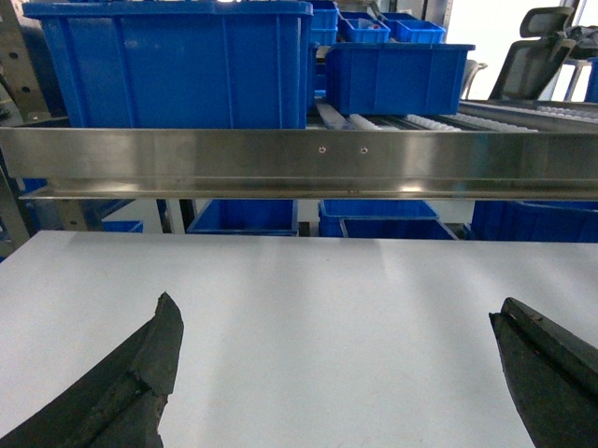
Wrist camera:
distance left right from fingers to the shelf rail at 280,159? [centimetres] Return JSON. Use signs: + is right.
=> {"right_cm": -4.4}
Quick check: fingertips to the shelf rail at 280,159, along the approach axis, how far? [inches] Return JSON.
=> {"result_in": 16.6}
